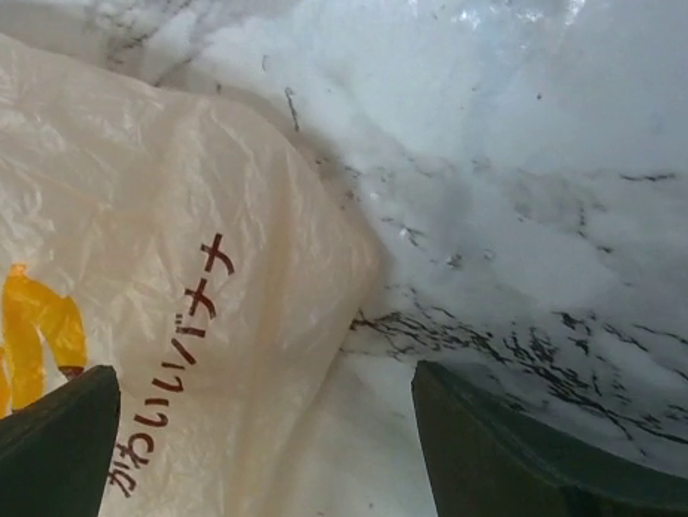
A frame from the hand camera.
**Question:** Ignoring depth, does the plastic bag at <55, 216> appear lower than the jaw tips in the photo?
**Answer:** No.

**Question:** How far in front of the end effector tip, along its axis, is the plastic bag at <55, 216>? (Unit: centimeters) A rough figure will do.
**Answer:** About 4 centimeters along the axis.

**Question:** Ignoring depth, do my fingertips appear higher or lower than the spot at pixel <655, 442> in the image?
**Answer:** The fingertips are higher in the image.

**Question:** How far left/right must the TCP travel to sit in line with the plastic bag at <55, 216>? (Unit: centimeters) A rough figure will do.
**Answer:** 6 centimeters left or so.

